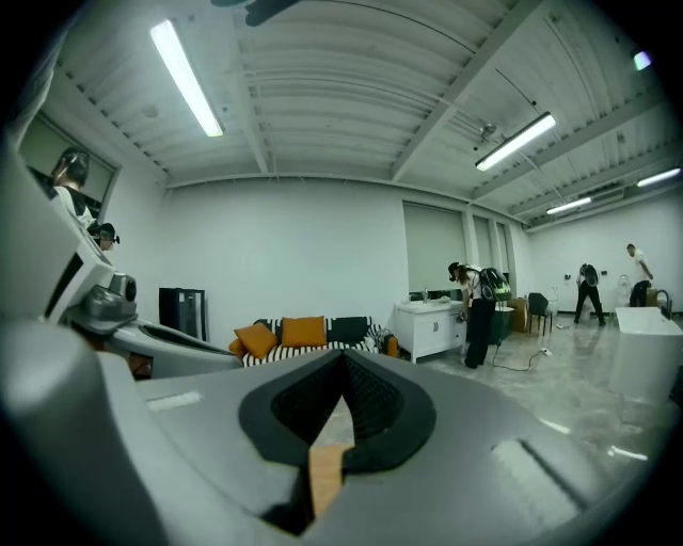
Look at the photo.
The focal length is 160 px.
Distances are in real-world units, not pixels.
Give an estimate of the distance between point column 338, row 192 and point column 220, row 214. about 6.1 ft
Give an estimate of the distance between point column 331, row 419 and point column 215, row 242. about 8.6 ft
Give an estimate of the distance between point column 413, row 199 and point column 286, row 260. about 7.5 ft
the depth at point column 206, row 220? about 6.6 ft
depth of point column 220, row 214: about 6.7 ft
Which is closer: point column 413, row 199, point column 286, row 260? point column 286, row 260
